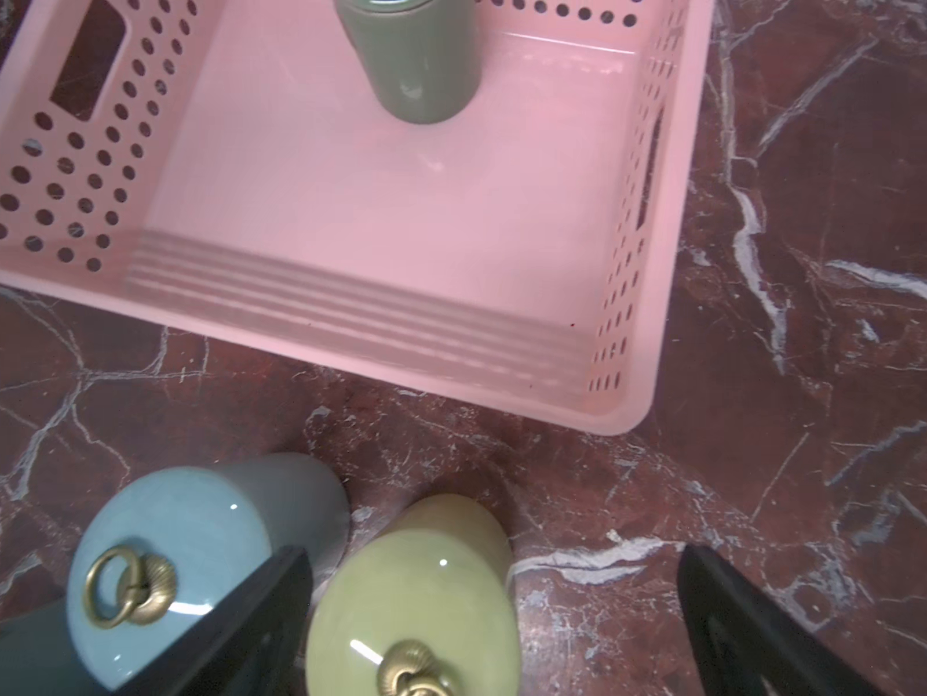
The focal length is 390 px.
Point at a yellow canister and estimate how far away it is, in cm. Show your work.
Pixel: (415, 602)
Opposite edges: (324, 594), (511, 594)
Size in pixels = 511 - 324 = 187 px
Real size ≈ 7.1 cm
Distance = focal length · real size / size in pixels = 390 · 7.1 / 187 = 14.8 cm
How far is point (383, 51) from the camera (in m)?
0.22
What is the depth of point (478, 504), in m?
0.23
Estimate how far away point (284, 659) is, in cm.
8.5
